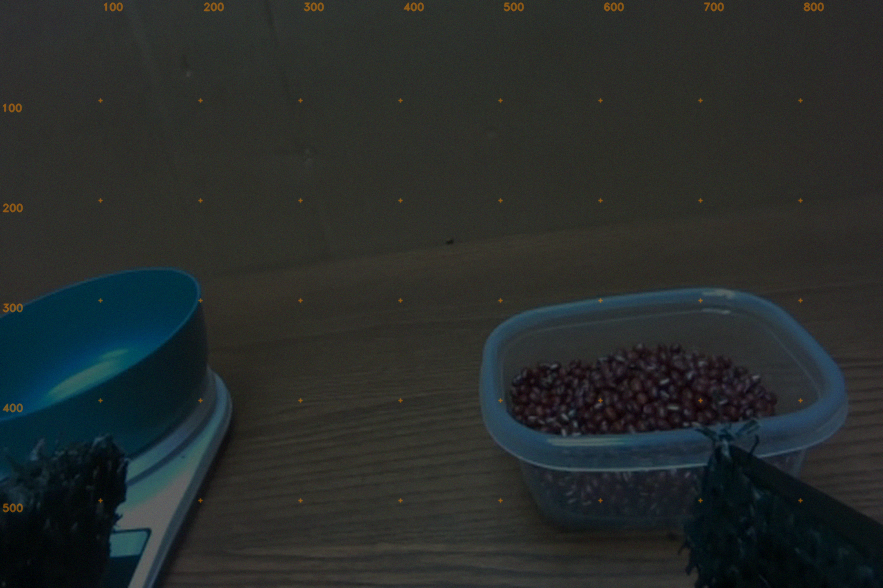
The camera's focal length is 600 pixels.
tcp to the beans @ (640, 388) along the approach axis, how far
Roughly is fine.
182mm
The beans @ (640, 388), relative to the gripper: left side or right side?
Right
